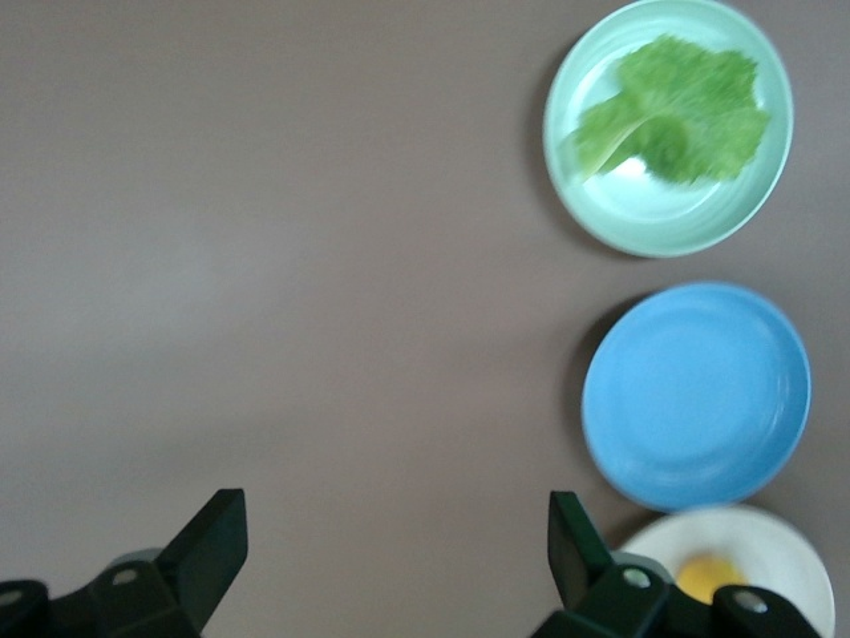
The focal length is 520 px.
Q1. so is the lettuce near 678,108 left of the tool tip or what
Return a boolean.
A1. False

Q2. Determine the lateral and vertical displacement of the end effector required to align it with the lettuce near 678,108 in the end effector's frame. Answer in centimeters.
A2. It's 21 cm right and 21 cm up in the gripper's frame.

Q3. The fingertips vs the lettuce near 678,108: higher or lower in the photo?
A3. The fingertips are lower in the photo.

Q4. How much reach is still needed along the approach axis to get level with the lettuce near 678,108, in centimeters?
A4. Around 26 cm forward.

